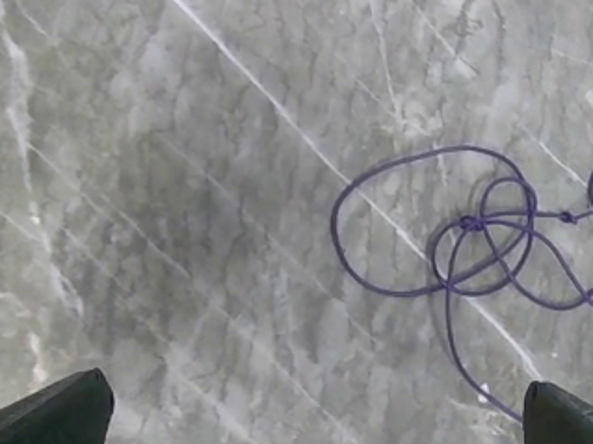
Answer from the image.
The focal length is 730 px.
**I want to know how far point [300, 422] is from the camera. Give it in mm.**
288 mm

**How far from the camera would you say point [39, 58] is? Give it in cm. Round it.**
29 cm

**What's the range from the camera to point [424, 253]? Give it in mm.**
307 mm

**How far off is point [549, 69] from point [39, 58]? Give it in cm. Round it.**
21 cm

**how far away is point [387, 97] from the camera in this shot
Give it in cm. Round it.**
31 cm

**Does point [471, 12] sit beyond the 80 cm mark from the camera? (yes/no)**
no

